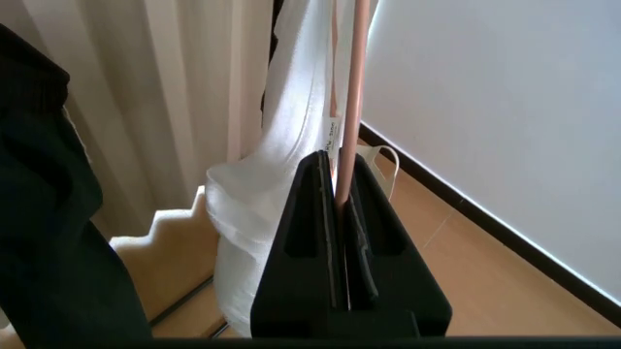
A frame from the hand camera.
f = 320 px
Prompt: Give the depth of pixel (x=390, y=21) relative to the camera.
a. 1.22 metres b. 0.76 metres
Response: a

Prompt: Pixel (x=405, y=50) and pixel (x=506, y=80): which of them is farther from the lens?
a. pixel (x=506, y=80) b. pixel (x=405, y=50)
Response: b

Prompt: How far does the camera sit from pixel (x=491, y=117)?
a. 1.95 metres b. 1.13 metres c. 3.38 metres
Response: b

Prompt: Pixel (x=414, y=124) further away than pixel (x=557, y=79)?
a. No b. Yes
Response: b

Prompt: Find the distance between pixel (x=516, y=265) and the camera.
a. 0.38 metres b. 1.30 metres c. 0.71 metres d. 2.39 metres
Response: b

Prompt: how far is it pixel (x=506, y=80) to pixel (x=414, y=124)
a. 0.65 metres b. 0.40 metres c. 1.05 metres
Response: b

Prompt: What is the true 3D distance from pixel (x=405, y=50) to pixel (x=390, y=21)?
a. 0.13 metres b. 0.09 metres c. 0.18 metres
Response: a

